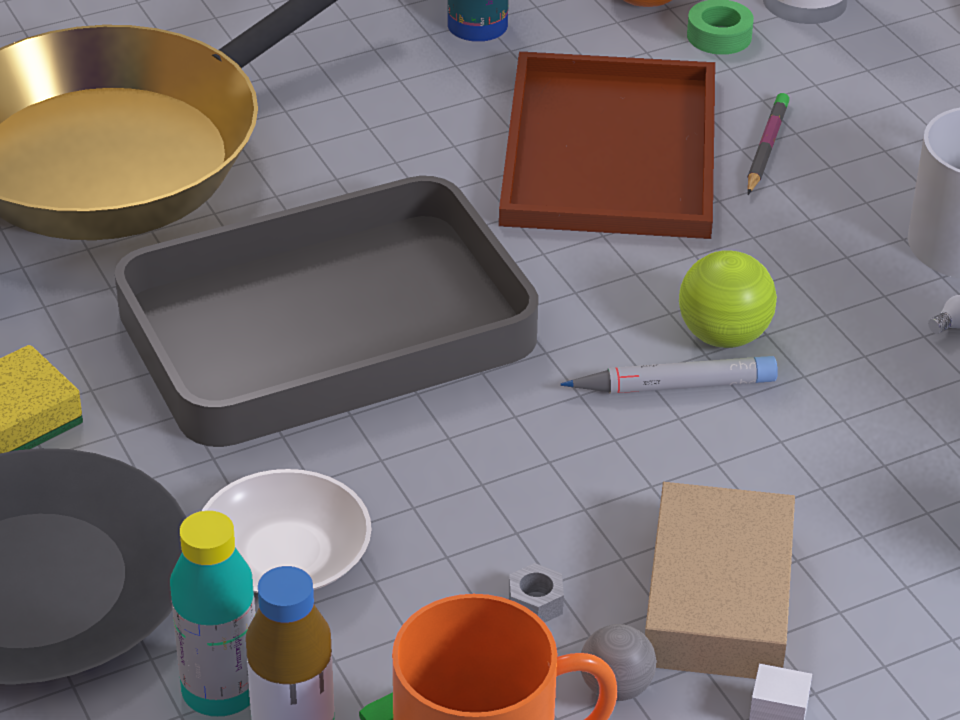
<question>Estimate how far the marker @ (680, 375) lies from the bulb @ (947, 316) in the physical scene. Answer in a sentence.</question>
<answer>The Euclidean distance from the bulb @ (947, 316) to the marker @ (680, 375) measures 0.20 m.</answer>
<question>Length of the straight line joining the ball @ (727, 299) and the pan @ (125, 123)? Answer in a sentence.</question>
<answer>Going straight from the ball @ (727, 299) to the pan @ (125, 123) covers 0.52 m.</answer>
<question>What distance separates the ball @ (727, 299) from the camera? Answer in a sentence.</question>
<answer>The distance between the lens and the ball @ (727, 299) is 1.62 m.</answer>
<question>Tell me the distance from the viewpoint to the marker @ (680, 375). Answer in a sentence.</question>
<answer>The scene depth at the marker @ (680, 375) is 1.62 m.</answer>
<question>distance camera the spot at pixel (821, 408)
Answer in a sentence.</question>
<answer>The z-distance from the camera to the spot at pixel (821, 408) is 1.62 m.</answer>
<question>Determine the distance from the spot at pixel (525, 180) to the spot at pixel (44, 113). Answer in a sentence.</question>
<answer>Going straight from the spot at pixel (525, 180) to the spot at pixel (44, 113) covers 0.38 m.</answer>
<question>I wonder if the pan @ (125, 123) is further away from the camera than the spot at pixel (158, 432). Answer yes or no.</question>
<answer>Yes.</answer>
